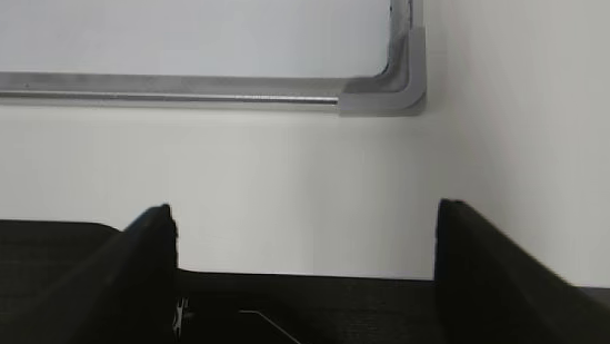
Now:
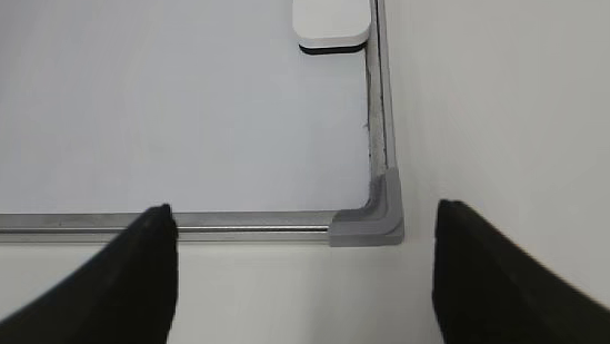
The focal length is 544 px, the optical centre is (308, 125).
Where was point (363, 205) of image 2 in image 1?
[380, 72]
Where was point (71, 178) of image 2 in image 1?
[34, 27]
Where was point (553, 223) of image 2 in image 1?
[601, 97]
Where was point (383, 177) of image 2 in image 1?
[406, 39]
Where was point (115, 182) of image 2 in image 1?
[86, 33]
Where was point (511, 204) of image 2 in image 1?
[554, 73]
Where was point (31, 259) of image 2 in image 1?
[3, 123]
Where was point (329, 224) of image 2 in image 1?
[339, 95]
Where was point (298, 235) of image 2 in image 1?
[303, 106]
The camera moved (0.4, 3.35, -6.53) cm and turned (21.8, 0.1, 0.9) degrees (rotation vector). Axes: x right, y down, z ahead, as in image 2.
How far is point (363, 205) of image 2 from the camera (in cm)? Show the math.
Same point in image 1: (380, 72)
Lens distortion: small
Corrected for the turn = (380, 72) rotated by (-21.8, -0.1, -0.9) degrees = (382, 282)
Shift in y = 282 − 205 = 77 px
Pixels from centre = 282 − 125 = 157 px
Depth = (focal length × move down − pixels from centre × move ahead) ÷ shift = (544 × 3.35 − 157 × (-6.53)) ÷ 77 = (1822.4 − (-1025.21)) ÷ 77 = 2847.61 ÷ 77 = 37.0 cm
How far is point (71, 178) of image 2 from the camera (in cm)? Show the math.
Same point in image 1: (34, 27)
Lens distortion: small
Corrected for the turn = (34, 27) rotated by (-21.8, -0.1, -0.9) degrees = (31, 241)
Shift in y = 241 − 178 = 63 px
Pixels from centre = 241 − 125 = 116 px
Depth = (focal length × move down − pixels from centre × move ahead) ÷ shift = (544 × 3.35 − 116 × (-6.53)) ÷ 63 = (1822.4 − (-757.48)) ÷ 63 = 2579.88 ÷ 63 = 41.0 cm
